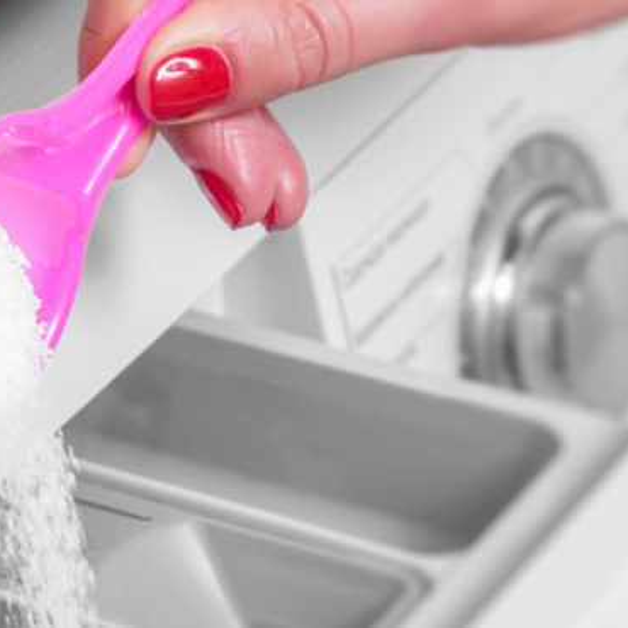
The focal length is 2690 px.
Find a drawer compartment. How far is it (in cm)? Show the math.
Location: (311, 442)
Endpoints: (90, 404), (527, 482)
Size in the image = sqrt((527 - 90)^2 + (482 - 404)^2) = 444 px
Physical size: about 8.4 cm
Distance from the camera = focal length * physical size / size in the image = 2690 * 8.4 / 444 = 50.9 cm
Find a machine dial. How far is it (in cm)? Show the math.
Location: (559, 284)
Endpoints: (530, 140), (581, 404)
Size in the image = sqrt((581 - 530)^2 + (404 - 140)^2) = 269 px
Physical size: about 6.0 cm
Distance from the camera = focal length * physical size / size in the image = 2690 * 6.0 / 269 = 60.0 cm
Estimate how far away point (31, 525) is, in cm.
43.9
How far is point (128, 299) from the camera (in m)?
0.44
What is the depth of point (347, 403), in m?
0.51
